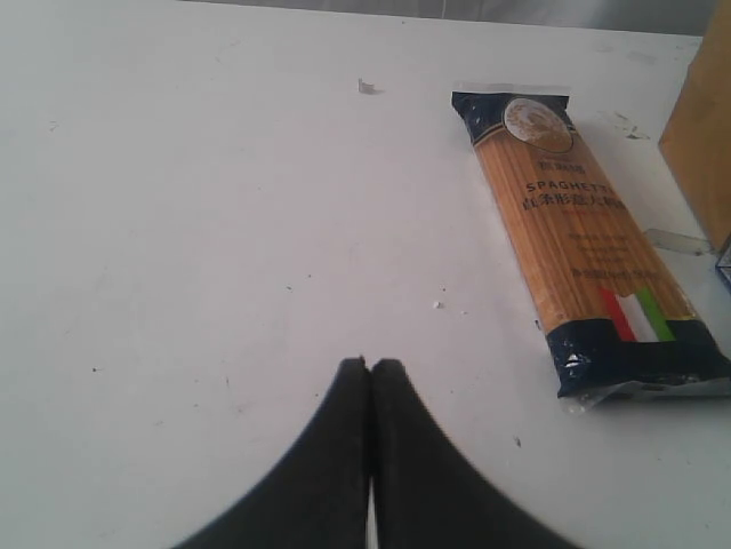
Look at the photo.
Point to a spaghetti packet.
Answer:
x=583, y=240
